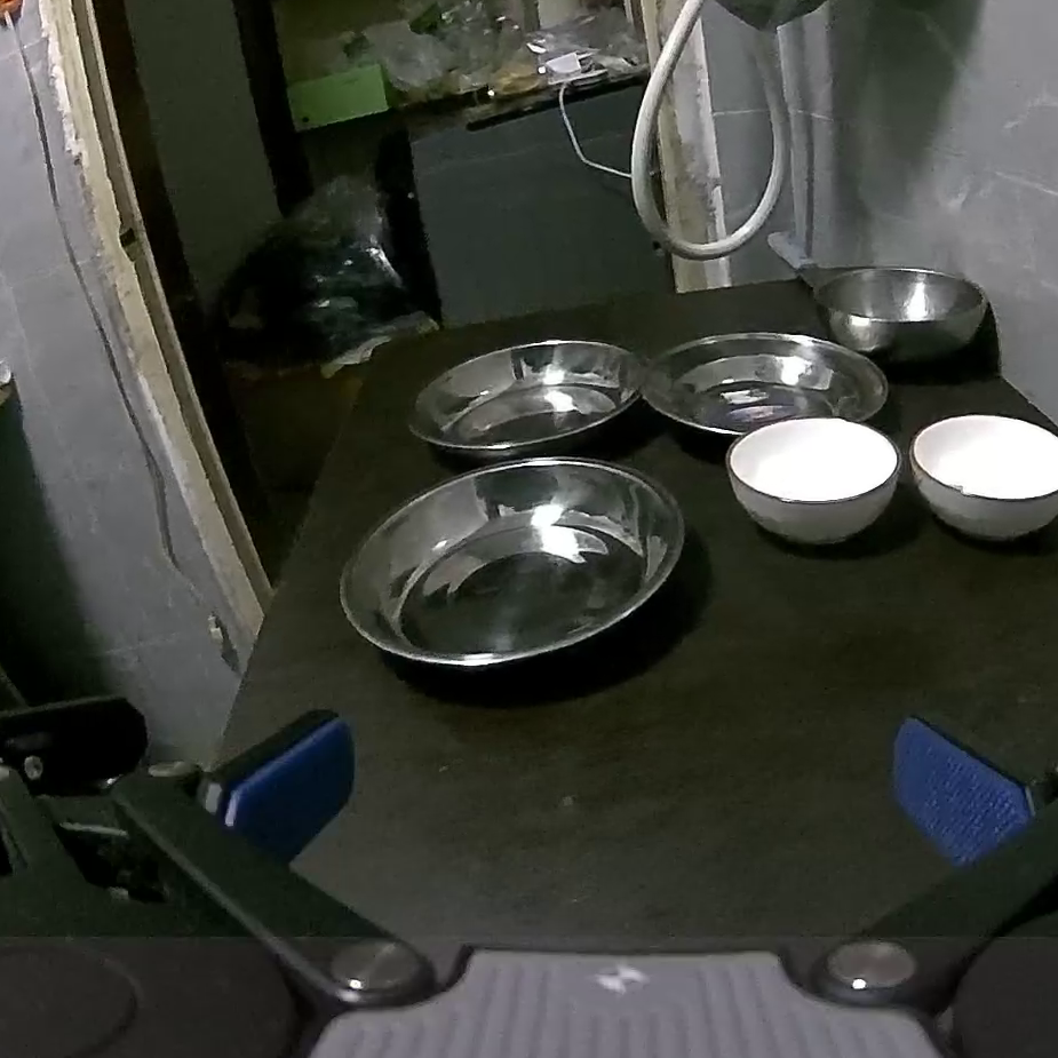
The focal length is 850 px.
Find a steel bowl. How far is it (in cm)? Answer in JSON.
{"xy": [527, 558], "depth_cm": 44.3}
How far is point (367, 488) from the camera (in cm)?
54.9
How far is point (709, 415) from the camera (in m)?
0.566
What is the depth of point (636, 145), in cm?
83.6
